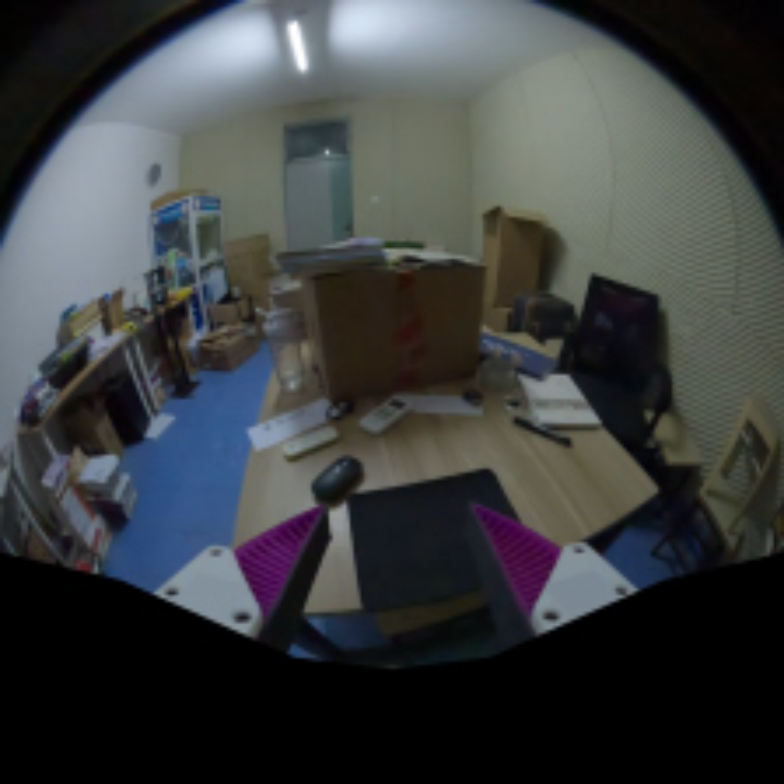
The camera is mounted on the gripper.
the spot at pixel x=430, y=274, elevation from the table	288 mm.
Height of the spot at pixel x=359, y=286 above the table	275 mm.
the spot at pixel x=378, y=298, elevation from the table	243 mm.
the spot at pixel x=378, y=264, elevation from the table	312 mm.
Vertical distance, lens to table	408 mm.
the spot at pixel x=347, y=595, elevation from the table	0 mm.
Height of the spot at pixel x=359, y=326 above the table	186 mm.
